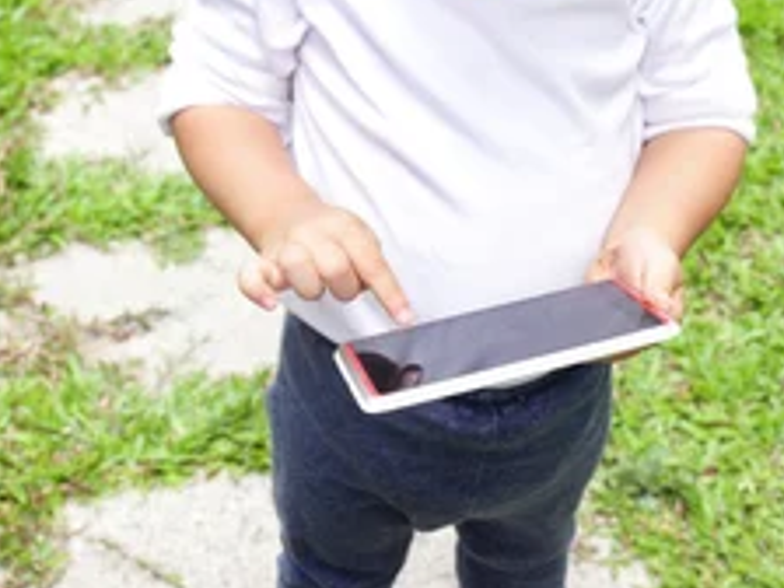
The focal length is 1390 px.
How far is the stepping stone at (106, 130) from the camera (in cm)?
270.9
